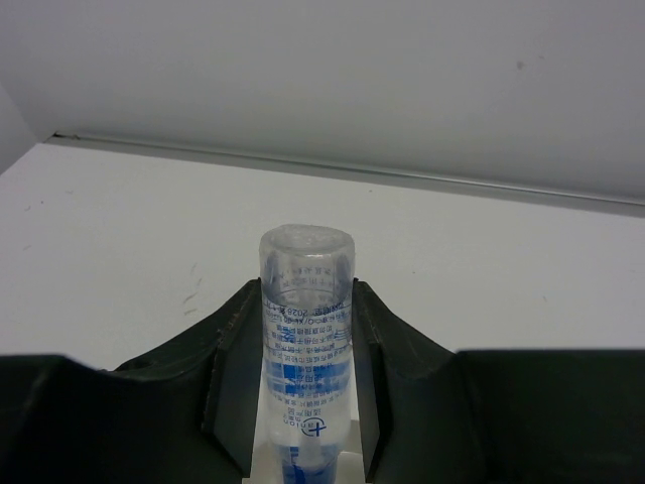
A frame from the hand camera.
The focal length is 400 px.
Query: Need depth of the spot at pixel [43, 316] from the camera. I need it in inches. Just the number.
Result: 15.6
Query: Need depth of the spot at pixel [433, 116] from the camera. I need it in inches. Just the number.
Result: 19.8
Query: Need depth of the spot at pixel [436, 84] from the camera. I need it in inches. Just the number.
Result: 18.6
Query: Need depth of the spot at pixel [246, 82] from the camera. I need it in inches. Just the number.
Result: 20.5
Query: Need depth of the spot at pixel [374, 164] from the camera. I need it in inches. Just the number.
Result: 22.5
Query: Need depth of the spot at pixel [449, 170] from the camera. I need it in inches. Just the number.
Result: 21.8
